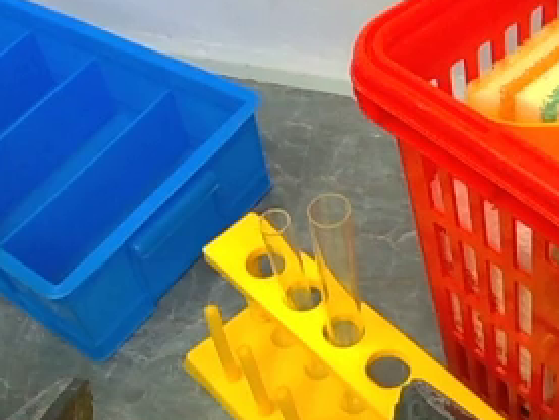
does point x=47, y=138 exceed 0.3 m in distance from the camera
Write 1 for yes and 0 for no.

1

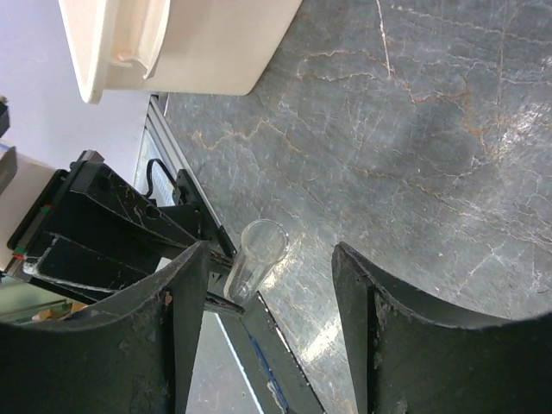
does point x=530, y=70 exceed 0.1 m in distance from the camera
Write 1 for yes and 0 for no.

1

